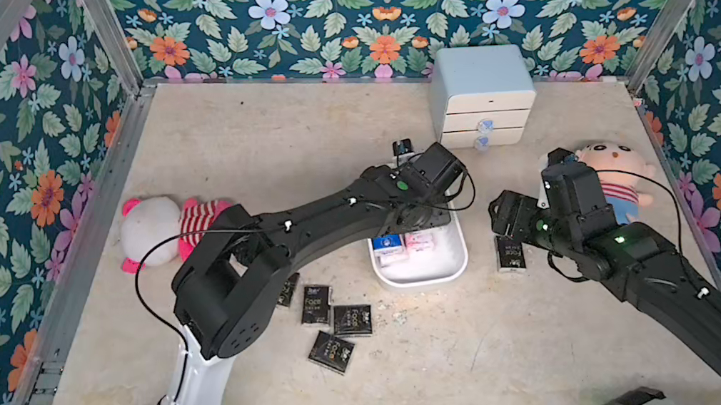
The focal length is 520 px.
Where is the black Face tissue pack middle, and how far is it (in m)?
(315, 310), 0.867 m
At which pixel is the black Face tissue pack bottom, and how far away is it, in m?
(329, 349), 0.825 m
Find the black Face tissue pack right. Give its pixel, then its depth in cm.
(356, 318), 85.6 cm
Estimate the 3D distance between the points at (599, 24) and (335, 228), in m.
0.872
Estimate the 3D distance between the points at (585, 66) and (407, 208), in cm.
80.3
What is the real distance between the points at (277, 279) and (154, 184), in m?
0.653
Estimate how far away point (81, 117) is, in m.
1.068
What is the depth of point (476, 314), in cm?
88.9
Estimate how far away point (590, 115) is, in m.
1.165
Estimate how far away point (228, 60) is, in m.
1.224
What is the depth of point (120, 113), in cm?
122.8
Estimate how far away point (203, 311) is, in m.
0.509
